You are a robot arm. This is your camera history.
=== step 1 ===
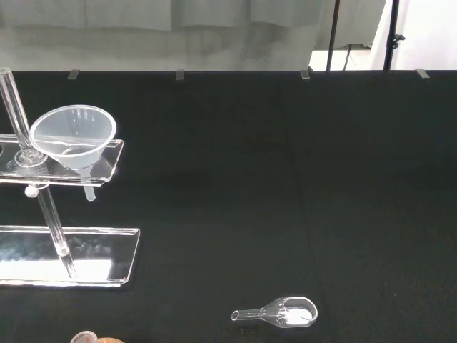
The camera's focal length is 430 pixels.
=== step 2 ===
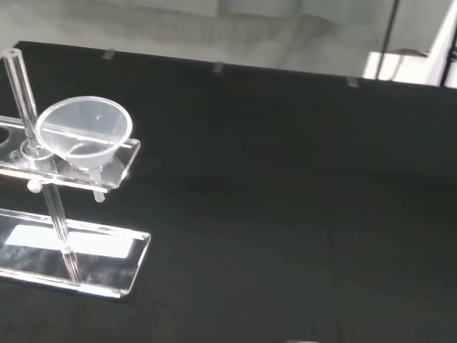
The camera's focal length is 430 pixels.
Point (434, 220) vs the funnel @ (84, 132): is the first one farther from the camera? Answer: Yes.
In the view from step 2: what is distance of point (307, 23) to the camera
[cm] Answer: 108.6
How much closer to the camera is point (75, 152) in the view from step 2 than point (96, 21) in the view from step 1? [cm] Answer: 66.5
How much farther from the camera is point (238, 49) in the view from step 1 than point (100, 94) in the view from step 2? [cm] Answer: 31.2
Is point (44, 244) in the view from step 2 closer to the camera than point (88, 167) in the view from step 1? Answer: No.
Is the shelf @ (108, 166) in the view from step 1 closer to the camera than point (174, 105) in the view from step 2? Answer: Yes.
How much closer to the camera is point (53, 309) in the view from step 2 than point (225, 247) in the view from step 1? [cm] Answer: 12.0
